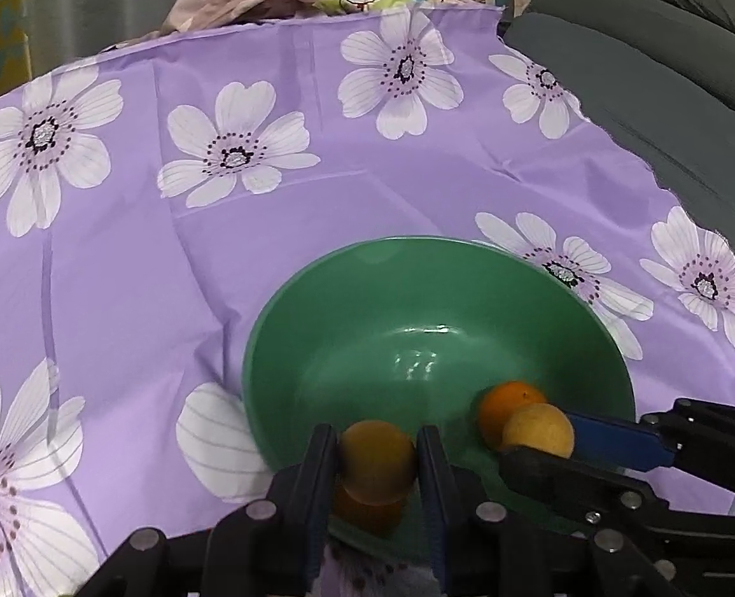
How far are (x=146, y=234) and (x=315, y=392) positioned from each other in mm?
290

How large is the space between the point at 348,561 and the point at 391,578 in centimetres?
2.3

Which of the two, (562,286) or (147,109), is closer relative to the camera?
(562,286)

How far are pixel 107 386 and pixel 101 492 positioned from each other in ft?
0.271

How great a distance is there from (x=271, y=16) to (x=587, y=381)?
0.637 metres

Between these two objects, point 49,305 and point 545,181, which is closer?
point 49,305

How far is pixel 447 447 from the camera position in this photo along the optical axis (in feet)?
0.736

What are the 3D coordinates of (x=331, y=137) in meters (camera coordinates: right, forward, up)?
(-0.059, 0.595, 0.263)

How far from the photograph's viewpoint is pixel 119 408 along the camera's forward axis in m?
0.206

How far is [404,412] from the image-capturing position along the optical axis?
0.794 feet

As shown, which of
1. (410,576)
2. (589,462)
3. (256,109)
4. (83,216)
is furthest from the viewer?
(256,109)

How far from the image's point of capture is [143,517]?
0.176m

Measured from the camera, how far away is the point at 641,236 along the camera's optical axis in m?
0.496

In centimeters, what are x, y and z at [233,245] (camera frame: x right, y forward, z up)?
(-13.2, 36.6, 5.3)

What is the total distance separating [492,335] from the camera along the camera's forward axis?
275 mm

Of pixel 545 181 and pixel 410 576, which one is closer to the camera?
pixel 410 576

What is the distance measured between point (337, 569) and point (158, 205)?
45.1 cm

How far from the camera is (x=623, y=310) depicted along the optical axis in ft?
1.174

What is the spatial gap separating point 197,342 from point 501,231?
0.355 m

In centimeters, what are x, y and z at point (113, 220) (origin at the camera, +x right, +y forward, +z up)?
(-31.5, 40.5, 10.5)

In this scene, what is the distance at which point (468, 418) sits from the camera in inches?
9.42

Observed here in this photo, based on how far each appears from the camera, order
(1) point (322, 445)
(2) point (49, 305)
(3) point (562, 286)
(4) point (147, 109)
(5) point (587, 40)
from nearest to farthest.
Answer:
(1) point (322, 445) → (3) point (562, 286) → (2) point (49, 305) → (4) point (147, 109) → (5) point (587, 40)

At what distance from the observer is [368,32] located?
0.529 m
